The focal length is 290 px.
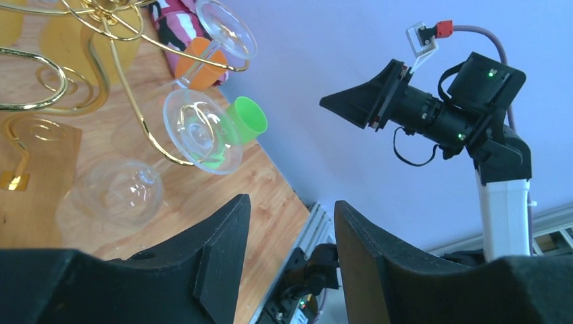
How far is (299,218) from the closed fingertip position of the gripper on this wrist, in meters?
0.673

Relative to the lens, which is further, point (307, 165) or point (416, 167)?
point (307, 165)

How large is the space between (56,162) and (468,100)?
22.36 inches

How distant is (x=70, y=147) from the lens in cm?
42.7

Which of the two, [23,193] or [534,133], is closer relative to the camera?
[23,193]

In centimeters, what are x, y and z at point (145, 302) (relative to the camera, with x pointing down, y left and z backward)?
(2.5, 2.6, -5.2)

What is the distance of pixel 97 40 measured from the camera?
0.737 ft

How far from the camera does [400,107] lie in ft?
1.330

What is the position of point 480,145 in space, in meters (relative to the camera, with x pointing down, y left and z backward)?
(-0.025, -0.246, -0.377)

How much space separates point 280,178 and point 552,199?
665 mm

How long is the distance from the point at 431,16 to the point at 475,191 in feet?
1.432

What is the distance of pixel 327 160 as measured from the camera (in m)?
0.855

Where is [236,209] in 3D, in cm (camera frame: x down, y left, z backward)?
(1.8, 2.3, -11.9)

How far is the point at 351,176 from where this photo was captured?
847 millimetres

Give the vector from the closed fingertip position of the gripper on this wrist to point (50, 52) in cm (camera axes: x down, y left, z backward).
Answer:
(-13.2, 24.4, -14.3)

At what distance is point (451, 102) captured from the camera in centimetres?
39.4

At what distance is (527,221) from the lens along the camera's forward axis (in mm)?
408

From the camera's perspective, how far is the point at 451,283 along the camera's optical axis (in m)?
0.044

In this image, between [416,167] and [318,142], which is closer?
[416,167]

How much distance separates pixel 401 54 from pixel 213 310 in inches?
28.15

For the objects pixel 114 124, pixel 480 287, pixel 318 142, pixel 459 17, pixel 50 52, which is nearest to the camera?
pixel 480 287

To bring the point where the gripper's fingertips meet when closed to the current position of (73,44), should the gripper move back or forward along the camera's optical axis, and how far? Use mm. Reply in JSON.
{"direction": "forward", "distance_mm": 131}

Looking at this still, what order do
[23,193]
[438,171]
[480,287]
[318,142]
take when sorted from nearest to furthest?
[480,287]
[23,193]
[438,171]
[318,142]

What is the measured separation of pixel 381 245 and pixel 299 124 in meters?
0.768

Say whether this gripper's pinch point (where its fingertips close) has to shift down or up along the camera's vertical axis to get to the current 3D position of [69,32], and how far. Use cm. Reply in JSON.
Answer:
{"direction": "up", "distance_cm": 14.5}

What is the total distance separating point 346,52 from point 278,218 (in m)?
0.446

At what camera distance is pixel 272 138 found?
893mm
